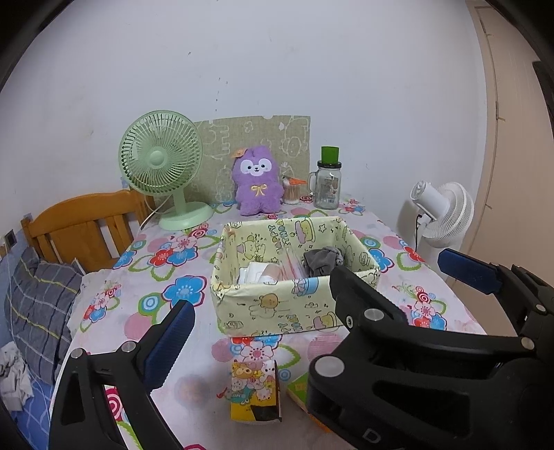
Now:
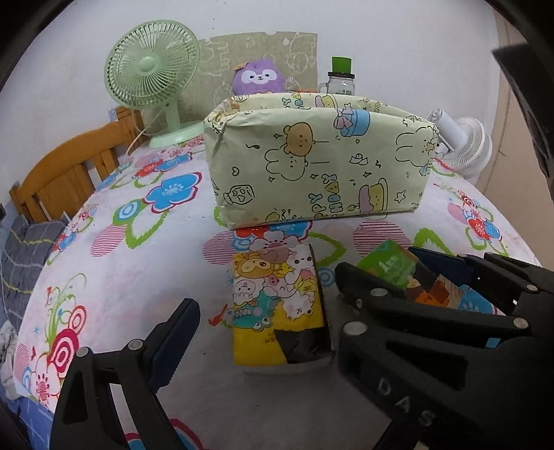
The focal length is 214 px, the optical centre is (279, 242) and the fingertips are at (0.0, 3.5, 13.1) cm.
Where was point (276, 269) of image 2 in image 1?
[255, 373]
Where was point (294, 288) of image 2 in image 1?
[263, 384]
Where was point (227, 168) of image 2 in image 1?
[226, 313]
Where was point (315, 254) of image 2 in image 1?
[277, 365]
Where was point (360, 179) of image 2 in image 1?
[313, 314]
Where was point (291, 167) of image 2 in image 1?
[265, 312]
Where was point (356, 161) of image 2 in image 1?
[309, 306]
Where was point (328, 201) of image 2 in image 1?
[291, 326]
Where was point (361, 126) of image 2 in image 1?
[311, 289]
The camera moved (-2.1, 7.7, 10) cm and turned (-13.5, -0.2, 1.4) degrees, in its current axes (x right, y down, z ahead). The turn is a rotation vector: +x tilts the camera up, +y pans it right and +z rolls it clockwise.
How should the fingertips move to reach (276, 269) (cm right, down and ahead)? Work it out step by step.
Same point in image 1: (255, 373)
Lens distortion: too large to triangulate
Estimated depth: about 12.3 cm
Right of the camera = (x - centre x) * depth / focal length = (276 - 279) * 12.3 / 214 = -0.2 cm
Down from the camera = (y - centre y) * depth / focal length = (269 - 242) * 12.3 / 214 = 1.6 cm
Offset = (right, down, depth) - fingertips = (-0.2, 1.6, 12.3) - (0.0, 3.5, 13.1) = (-0.2, -1.9, -0.8) cm
Between the fingers? no
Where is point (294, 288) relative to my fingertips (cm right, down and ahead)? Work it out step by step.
Same point in image 1: (263, 384)
Lens distortion: too large to triangulate
Estimated depth: about 11.3 cm
Right of the camera = (x - centre x) * depth / focal length = (294 - 279) * 11.3 / 214 = 0.8 cm
Down from the camera = (y - centre y) * depth / focal length = (288 - 242) * 11.3 / 214 = 2.4 cm
Offset = (right, down, depth) - fingertips = (0.8, 2.4, 11.3) - (0.0, 3.5, 13.1) = (0.8, -1.1, -1.8) cm
Between the fingers? maybe
